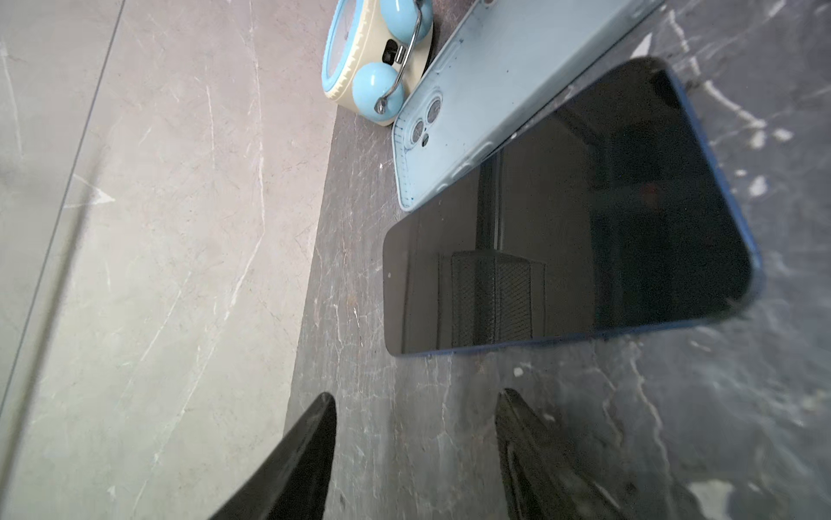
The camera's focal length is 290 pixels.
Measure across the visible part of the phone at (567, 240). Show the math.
True size ≈ 15.8 cm
Opposite edges: (384, 326), (719, 169)
Size in pixels = √((719 − 384)² + (326 − 169)²) = 370 px
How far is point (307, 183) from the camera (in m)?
0.394
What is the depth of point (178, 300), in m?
0.310
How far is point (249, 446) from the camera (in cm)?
33.4
